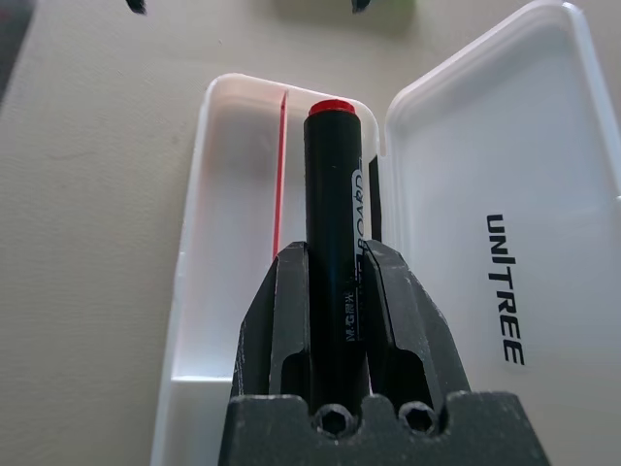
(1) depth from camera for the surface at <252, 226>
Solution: 17.4cm
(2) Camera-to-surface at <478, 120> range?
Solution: 15.3cm
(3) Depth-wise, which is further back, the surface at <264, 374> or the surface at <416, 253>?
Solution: the surface at <416, 253>
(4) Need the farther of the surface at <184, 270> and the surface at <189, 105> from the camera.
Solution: the surface at <189, 105>
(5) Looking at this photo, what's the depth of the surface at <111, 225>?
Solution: 16.0cm
